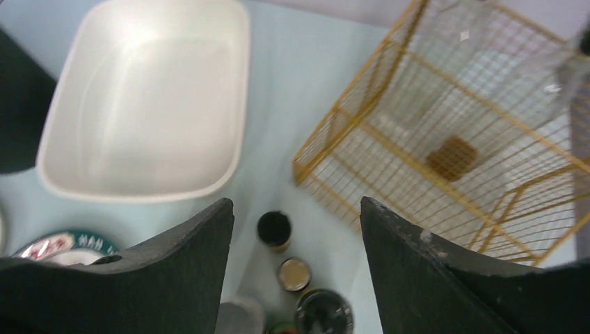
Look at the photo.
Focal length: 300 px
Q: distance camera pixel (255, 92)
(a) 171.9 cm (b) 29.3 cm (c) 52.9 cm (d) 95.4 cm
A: c
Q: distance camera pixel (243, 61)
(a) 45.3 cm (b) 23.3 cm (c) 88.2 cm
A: a
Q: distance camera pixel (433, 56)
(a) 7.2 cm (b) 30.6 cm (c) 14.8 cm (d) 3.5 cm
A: b
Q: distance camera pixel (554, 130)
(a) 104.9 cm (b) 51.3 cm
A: b
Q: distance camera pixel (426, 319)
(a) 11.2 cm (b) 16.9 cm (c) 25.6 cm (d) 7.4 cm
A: d
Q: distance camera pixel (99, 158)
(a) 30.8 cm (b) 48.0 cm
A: b
